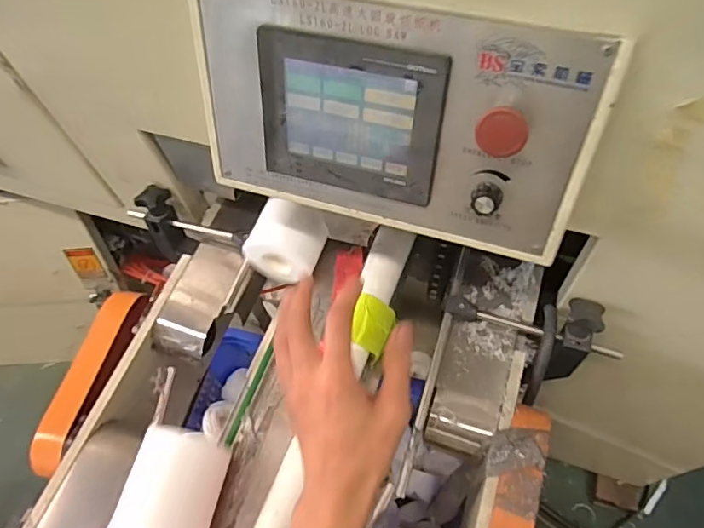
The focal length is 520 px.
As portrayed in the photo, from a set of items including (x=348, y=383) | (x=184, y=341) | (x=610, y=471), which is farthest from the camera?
(x=610, y=471)

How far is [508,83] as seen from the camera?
39.2cm

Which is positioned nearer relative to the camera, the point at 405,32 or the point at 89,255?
the point at 405,32

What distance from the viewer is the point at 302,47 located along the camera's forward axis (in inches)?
16.85

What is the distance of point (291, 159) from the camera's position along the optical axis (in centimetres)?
49.5

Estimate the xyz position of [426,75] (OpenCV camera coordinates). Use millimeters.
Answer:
(58, -147, 403)

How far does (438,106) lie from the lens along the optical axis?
415 mm

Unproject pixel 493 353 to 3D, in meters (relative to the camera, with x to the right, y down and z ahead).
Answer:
(0.183, 0.116, 0.665)

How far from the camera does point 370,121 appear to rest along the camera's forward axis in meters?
0.453

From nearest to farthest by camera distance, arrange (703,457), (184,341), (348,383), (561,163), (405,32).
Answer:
(348,383) → (405,32) → (561,163) → (184,341) → (703,457)

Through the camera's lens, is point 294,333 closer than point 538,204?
Yes

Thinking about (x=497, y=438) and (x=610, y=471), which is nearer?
(x=497, y=438)

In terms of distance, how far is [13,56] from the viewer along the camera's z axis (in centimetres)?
63.9

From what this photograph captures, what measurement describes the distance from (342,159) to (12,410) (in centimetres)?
147.1

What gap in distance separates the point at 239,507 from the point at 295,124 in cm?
43.9

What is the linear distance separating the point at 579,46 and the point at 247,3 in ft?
0.886

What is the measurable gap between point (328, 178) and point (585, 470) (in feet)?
3.716

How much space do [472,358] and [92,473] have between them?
20.45 inches

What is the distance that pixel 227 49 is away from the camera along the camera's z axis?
1.546ft

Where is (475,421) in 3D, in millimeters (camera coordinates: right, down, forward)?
(151, 193, 630)

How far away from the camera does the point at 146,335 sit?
722 millimetres

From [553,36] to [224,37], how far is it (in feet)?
0.911

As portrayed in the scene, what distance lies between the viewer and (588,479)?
1255 mm
